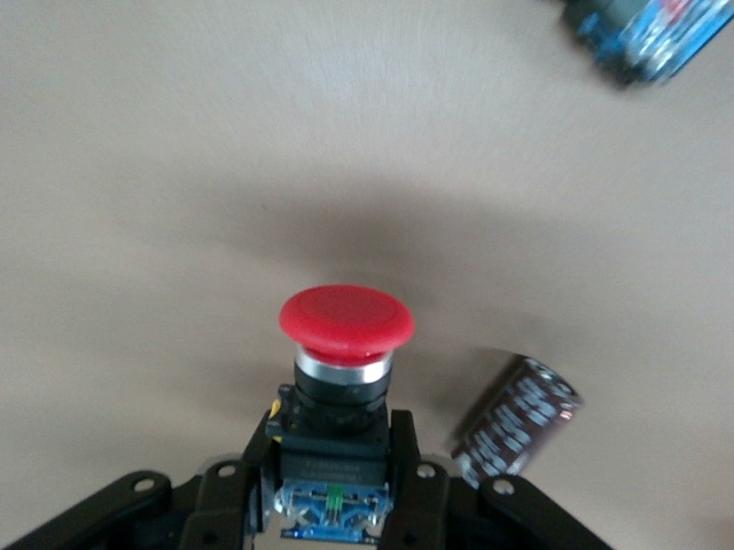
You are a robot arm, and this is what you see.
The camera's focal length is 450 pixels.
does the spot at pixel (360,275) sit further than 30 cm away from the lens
nope
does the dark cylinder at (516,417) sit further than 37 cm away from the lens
nope
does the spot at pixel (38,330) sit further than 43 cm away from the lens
nope
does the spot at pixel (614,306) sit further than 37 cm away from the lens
nope
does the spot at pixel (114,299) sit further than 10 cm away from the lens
yep
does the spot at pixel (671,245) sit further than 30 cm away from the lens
nope
